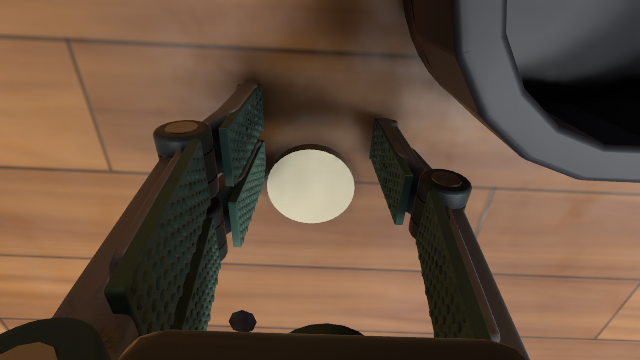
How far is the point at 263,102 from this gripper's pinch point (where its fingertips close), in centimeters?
4.4

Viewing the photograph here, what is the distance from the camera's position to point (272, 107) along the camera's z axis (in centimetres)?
18.6

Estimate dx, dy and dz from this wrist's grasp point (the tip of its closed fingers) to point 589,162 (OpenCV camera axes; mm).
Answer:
(103, 8, -54)

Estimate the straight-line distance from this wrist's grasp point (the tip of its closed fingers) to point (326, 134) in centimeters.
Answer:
2.4

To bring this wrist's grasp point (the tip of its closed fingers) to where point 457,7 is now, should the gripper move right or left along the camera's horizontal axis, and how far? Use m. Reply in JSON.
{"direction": "right", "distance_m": 0.042}

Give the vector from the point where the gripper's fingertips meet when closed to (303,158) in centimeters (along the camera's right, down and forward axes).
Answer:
(-0.9, 0.2, 1.9)

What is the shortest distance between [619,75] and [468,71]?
11.3 cm

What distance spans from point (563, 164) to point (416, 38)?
0.275 ft

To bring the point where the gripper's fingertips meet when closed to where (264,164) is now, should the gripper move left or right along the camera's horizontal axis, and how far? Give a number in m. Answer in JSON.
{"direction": "left", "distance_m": 0.034}

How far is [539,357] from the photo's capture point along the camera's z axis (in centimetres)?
31.5

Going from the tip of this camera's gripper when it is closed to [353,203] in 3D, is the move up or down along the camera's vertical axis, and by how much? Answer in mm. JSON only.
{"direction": "down", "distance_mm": 31}

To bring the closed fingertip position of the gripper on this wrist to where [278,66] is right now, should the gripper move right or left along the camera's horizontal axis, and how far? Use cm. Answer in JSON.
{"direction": "left", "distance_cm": 2.2}

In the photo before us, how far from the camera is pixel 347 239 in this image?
0.238m

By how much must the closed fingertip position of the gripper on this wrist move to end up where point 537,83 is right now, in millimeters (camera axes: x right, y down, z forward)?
(110, -33, -15)

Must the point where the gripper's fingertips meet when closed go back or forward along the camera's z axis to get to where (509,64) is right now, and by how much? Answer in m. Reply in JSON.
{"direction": "back", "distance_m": 0.072}

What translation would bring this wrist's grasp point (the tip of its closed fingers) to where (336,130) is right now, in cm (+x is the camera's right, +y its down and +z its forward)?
(1.1, -1.5, 1.8)

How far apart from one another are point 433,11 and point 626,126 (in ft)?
0.322

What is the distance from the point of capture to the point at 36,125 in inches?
7.61

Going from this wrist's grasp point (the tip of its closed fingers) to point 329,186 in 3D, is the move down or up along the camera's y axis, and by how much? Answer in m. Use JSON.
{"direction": "down", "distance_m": 0.019}

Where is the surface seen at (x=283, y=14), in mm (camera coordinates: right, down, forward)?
(-18, -83, 161)
